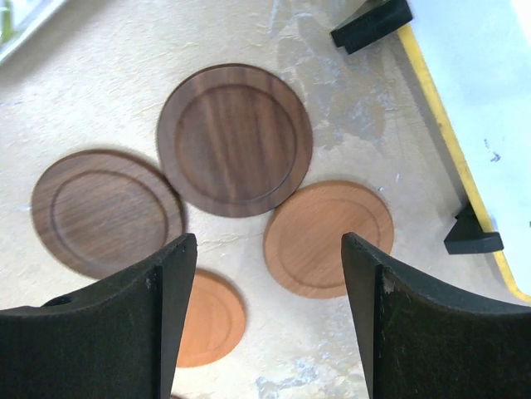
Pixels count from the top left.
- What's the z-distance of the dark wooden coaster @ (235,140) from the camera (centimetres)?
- 18.7 cm.
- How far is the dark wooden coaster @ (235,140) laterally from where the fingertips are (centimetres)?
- Left by 1.9 cm.
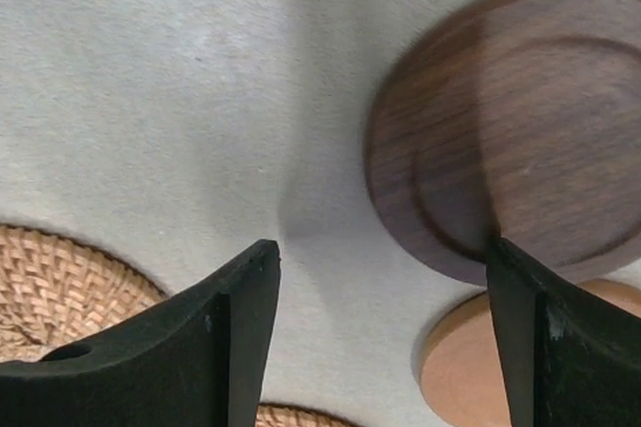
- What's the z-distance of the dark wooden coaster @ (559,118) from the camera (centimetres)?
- 12.8 cm.
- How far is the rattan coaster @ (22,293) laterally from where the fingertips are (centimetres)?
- Left by 11.4 cm.
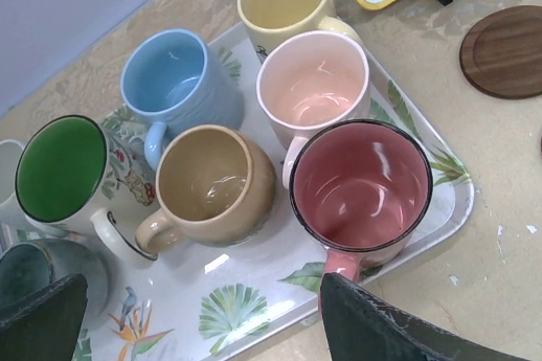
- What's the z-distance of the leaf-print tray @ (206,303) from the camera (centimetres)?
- 39.4 cm.
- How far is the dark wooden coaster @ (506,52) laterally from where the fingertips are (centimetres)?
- Right by 25.9 cm.
